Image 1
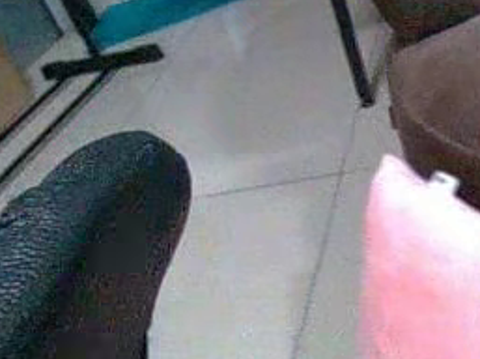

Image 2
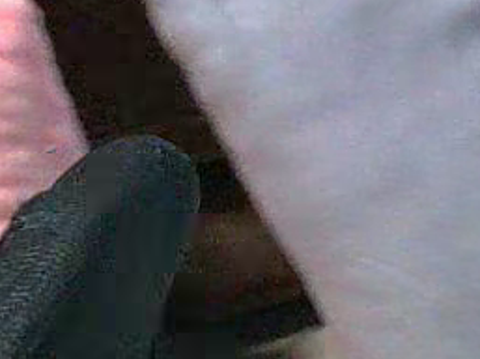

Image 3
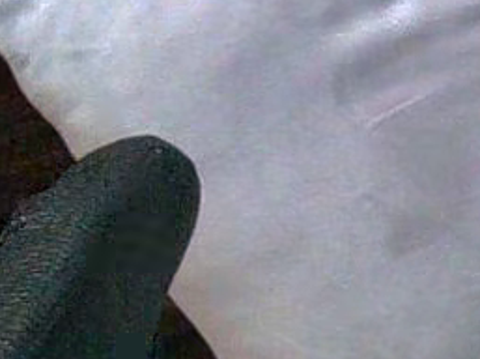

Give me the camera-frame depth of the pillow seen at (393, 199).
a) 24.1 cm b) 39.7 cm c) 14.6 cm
a
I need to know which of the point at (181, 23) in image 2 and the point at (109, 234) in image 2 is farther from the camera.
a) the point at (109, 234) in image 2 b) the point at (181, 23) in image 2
b
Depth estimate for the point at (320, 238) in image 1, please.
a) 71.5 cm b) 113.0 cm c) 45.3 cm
b
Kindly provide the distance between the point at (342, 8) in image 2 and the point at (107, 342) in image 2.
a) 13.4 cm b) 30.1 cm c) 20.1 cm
c
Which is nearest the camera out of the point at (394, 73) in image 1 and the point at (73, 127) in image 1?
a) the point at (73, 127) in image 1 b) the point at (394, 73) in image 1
b
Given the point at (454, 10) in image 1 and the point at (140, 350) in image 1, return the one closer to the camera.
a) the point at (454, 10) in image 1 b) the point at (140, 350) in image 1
b
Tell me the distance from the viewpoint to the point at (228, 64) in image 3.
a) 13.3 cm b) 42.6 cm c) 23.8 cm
c
